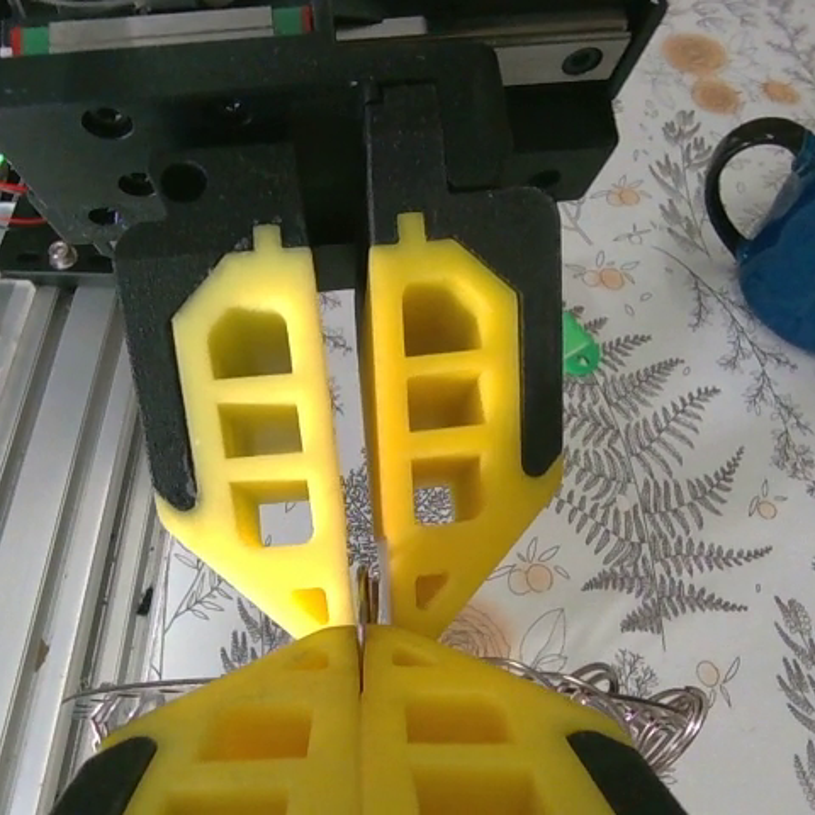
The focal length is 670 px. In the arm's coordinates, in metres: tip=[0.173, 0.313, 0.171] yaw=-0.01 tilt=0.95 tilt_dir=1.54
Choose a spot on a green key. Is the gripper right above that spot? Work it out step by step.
Green key: at (579, 345)
Where the gripper would land: (349, 730)
Error right in the image ~ 0.107 m
Error up in the image ~ 0.155 m
Image right, in the arm's axes = (cos(yaw), sin(yaw)) = (cos(-0.01), sin(-0.01)) = (1.000, -0.010)
Image up, in the arm's axes = (-sin(yaw), cos(yaw)) = (0.010, 1.000)
Move = error right * image right + error up * image up = 0.107 * (1.000, -0.010) + 0.155 * (0.010, 1.000) = (0.109, 0.154) m
Goal = tip + move = (0.173, 0.313) + (0.109, 0.154) = (0.282, 0.467) m
Distance to move = sqrt(0.109**2 + 0.154**2) = 0.189 m
Lined up (within 0.02 m)? 0.189 >= 0.02, so no
